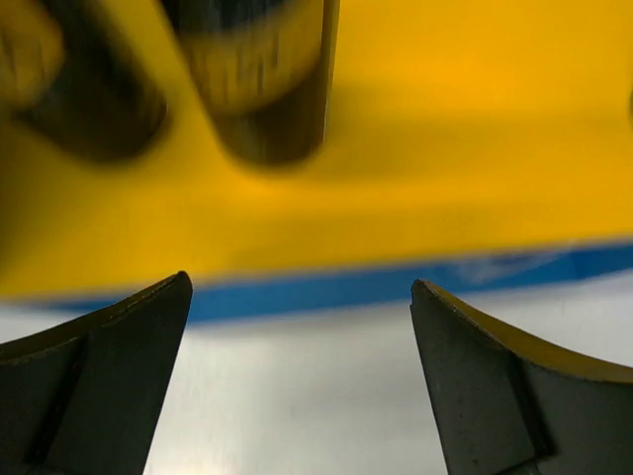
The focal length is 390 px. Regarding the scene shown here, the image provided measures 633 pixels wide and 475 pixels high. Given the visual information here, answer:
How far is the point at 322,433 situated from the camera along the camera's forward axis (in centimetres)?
41.9

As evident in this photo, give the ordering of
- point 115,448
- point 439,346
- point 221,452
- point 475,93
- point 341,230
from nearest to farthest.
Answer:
point 115,448
point 439,346
point 341,230
point 475,93
point 221,452

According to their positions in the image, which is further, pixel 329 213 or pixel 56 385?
pixel 329 213

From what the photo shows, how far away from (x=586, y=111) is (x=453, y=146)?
84 millimetres

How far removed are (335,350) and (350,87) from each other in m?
0.311

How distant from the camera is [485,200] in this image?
7.94 inches

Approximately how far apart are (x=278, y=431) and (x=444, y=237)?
1.056 ft

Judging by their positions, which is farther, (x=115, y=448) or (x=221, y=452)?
(x=221, y=452)

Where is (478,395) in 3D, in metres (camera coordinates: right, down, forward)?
(0.038, 0.036, 0.089)

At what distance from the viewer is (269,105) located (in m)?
0.139

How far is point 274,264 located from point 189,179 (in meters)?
0.062

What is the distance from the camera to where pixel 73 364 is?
3.10 inches

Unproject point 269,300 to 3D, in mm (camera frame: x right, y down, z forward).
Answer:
(-52, 69, 443)

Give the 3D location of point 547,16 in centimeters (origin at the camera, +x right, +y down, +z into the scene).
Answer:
(14.3, -13.7, 23.5)

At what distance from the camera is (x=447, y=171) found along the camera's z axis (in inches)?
8.06

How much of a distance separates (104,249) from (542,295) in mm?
482

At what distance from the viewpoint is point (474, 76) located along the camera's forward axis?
0.221m

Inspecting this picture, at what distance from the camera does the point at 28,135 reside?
7.73 inches

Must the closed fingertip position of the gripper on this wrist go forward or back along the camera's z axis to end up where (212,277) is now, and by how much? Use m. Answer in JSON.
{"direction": "forward", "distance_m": 0.035}

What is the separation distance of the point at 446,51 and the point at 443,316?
17.7 centimetres

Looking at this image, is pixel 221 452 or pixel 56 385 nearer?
pixel 56 385

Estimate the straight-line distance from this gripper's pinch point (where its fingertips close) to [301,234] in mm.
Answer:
47

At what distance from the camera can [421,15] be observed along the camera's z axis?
0.754 ft

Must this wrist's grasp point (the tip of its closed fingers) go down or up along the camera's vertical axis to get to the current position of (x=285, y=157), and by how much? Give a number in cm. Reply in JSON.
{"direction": "up", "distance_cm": 5.7}

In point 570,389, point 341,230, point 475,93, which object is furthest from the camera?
point 475,93

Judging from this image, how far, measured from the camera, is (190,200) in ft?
0.632

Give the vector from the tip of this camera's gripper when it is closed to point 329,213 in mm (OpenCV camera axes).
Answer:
(13, -31, 46)
